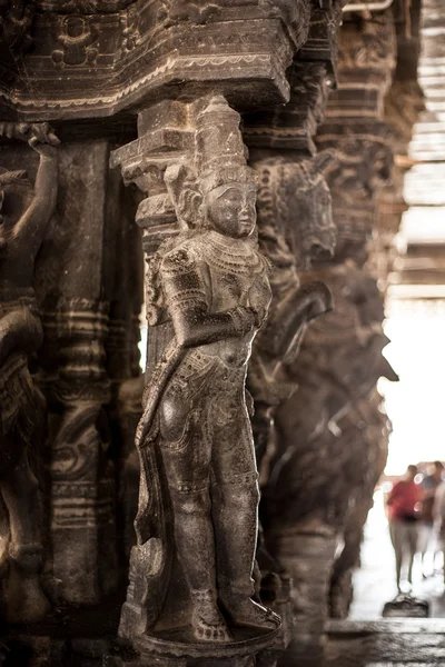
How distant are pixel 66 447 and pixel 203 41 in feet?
6.67

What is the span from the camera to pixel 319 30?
528cm

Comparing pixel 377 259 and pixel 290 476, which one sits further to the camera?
pixel 377 259

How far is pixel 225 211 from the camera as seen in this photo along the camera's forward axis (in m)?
4.30

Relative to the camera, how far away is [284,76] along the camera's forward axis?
4.61 m

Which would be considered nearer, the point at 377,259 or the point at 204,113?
the point at 204,113

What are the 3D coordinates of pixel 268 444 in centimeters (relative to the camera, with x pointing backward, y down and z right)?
(-705, 74, 31)

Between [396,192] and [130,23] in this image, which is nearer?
[130,23]

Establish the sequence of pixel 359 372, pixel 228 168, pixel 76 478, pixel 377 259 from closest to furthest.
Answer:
pixel 228 168 < pixel 76 478 < pixel 359 372 < pixel 377 259

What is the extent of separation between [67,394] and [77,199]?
97 centimetres

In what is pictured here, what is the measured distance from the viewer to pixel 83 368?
17.1 ft

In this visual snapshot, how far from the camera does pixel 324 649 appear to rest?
5781 mm

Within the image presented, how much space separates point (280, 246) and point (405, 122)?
5047mm

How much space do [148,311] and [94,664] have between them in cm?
153

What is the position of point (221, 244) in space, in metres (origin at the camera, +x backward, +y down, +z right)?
(-4.32, -0.37, 0.00)

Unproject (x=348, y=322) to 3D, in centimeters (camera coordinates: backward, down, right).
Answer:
(-855, -9, 102)

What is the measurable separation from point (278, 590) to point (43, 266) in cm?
201

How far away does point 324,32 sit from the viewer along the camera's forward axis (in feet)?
17.3

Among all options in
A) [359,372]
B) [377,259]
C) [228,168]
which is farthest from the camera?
[377,259]

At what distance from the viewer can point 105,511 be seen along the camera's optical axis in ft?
17.1

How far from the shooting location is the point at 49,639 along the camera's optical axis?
15.0 feet

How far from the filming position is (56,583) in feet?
16.6

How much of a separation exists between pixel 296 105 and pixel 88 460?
2.11 m
